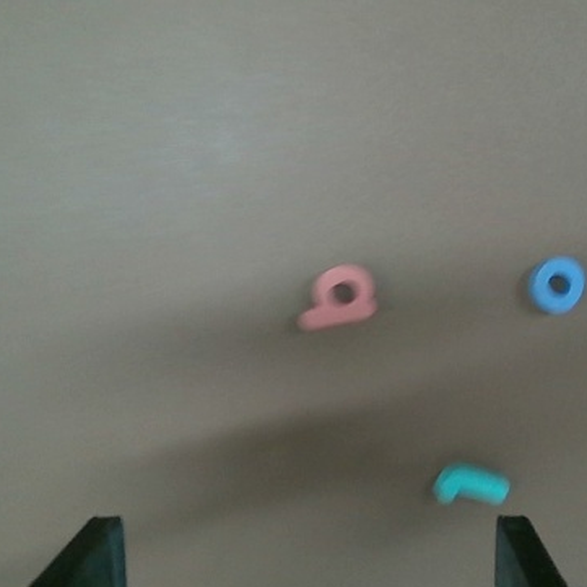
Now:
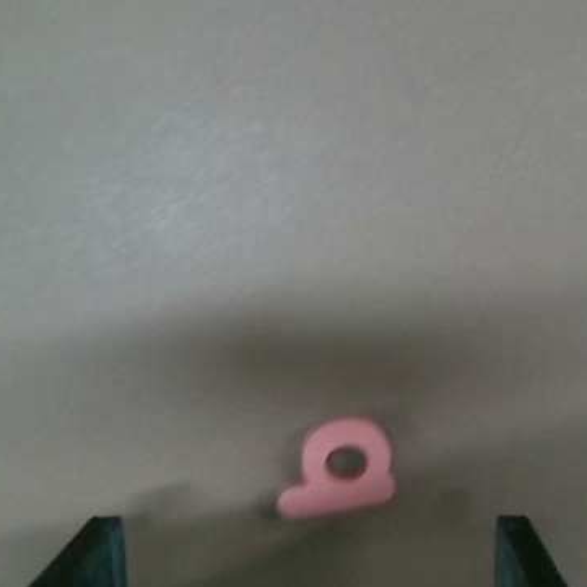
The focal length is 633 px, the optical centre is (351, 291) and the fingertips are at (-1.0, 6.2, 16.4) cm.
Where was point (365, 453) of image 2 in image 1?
[358, 286]
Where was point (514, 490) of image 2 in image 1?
[453, 313]
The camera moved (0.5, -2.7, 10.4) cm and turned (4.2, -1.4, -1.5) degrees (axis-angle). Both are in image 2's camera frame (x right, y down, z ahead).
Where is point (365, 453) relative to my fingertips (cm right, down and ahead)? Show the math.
Same point in image 1: (358, 286)
Lens distortion: small
Without the rotation = (358, 286) rotated by (-4.2, 1.4, 1.5) degrees = (373, 333)
Shift in y = 333 - 453 = -120 px
Pixels from centre = 333 - 291 = 42 px
Depth = (focal length × move down - pixels from centre × move ahead) / shift = (633 × (-2.7) - 42 × 10.4) / (-120) = (-1709.1 - 436.8) / (-120) = -2145.9 / (-120) = 17.9 cm
Right of the camera = (x - centre x) × depth / focal length = (365 - 351) × 17.9 / 633 = 0.4 cm
Down from the camera = (y - centre y) × depth / focal length = (453 - 291) × 17.9 / 633 = 4.6 cm
Offset = (right, down, depth) - fingertips = (0.4, 4.6, 17.9) - (-1.0, 6.2, 16.4) = (1.4, -1.6, 1.5) cm
Between the fingers? no
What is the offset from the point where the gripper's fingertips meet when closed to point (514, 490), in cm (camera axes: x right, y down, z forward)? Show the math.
Same point in image 1: (453, 313)
Lens distortion: small
Without the rotation = (453, 313) rotated by (-4.2, 1.4, 1.5) degrees = (468, 363)
Shift in y = 363 - 490 = -127 px
Pixels from centre = 363 - 291 = 72 px
Depth = (focal length × move down - pixels from centre × move ahead) / shift = (633 × (-2.7) - 72 × 10.4) / (-127) = (-1709.1 - 748.8) / (-127) = -2457.9 / (-127) = 19.4 cm
Right of the camera = (x - centre x) × depth / focal length = (514 - 351) × 19.4 / 633 = 5.0 cm
Down from the camera = (y - centre y) × depth / focal length = (490 - 291) × 19.4 / 633 = 6.1 cm
Offset = (right, down, depth) - fingertips = (5.0, 6.1, 19.4) - (-1.0, 6.2, 16.4) = (6.0, -0.1, 3.0) cm
Between the fingers? no
